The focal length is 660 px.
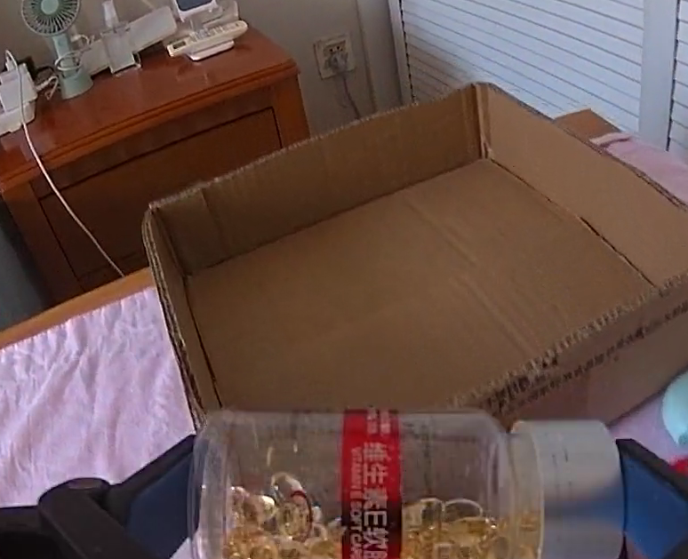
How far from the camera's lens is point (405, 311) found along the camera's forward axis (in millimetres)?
377

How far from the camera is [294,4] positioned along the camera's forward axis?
1293mm

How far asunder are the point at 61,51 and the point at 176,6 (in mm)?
205

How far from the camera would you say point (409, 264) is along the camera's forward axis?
1.344ft

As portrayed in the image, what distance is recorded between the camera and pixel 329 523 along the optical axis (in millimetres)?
116

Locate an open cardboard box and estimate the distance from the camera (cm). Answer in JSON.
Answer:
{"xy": [643, 314], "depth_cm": 25.5}

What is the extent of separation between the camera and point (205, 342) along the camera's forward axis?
0.390 meters

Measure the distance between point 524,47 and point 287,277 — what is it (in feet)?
2.374

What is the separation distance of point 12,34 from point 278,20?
543 millimetres

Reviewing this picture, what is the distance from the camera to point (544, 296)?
359 millimetres

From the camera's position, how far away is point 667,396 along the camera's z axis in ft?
0.946

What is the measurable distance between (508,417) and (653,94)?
0.594 metres

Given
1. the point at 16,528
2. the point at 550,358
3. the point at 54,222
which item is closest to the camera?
the point at 16,528

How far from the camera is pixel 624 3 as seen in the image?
28.20 inches

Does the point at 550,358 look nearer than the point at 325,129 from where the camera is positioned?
Yes

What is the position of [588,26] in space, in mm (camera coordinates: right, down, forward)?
(321, -343, 803)

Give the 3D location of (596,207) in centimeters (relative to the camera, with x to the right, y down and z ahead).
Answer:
(15.0, -4.4, 37.5)

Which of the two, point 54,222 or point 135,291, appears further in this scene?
point 54,222
